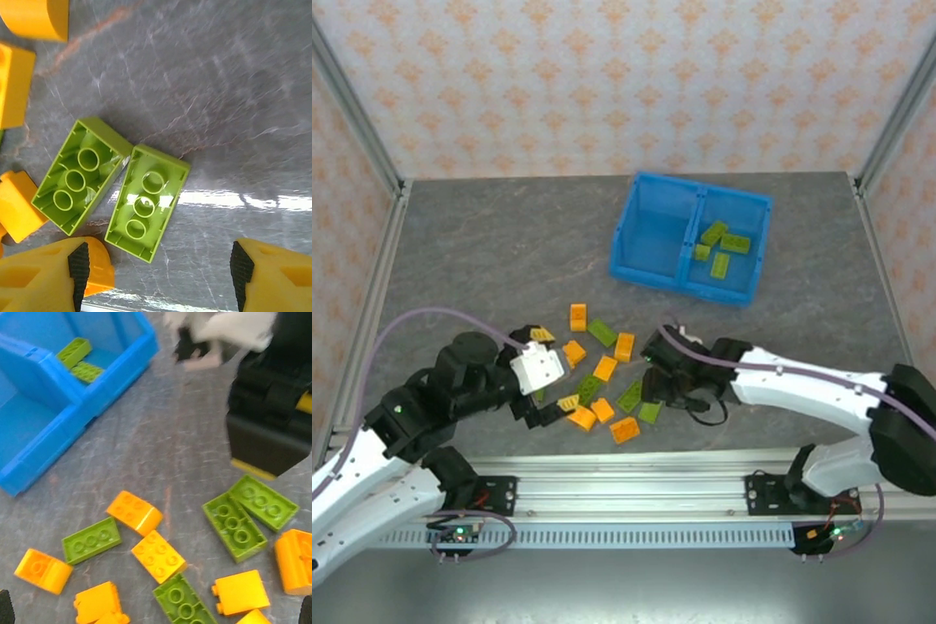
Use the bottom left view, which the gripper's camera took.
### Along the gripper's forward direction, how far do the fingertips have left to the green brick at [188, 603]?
Roughly 13.1cm.

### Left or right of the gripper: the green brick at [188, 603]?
Right.

